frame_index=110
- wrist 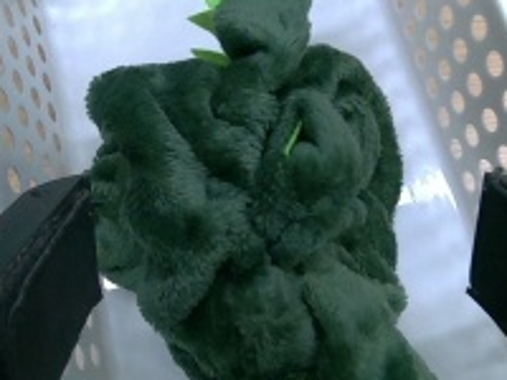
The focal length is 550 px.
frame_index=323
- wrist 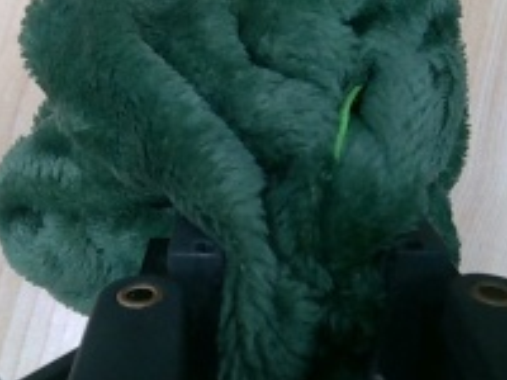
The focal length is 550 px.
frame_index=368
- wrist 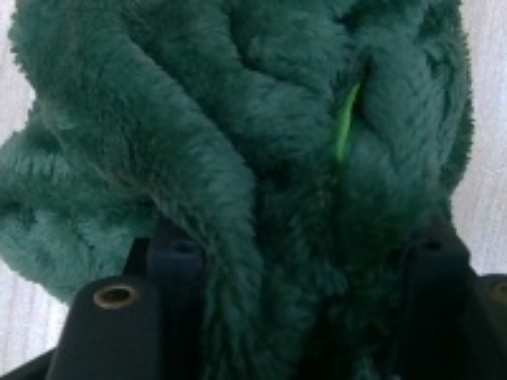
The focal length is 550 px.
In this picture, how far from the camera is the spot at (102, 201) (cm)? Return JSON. {"answer_cm": 9}
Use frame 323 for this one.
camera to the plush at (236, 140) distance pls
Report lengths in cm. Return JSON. {"answer_cm": 8}
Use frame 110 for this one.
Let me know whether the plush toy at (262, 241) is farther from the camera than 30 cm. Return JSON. {"answer": false}
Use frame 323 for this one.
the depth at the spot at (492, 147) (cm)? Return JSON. {"answer_cm": 25}
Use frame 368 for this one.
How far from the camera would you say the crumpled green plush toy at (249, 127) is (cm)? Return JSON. {"answer_cm": 7}
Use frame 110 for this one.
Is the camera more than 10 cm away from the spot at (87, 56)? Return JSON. {"answer": true}
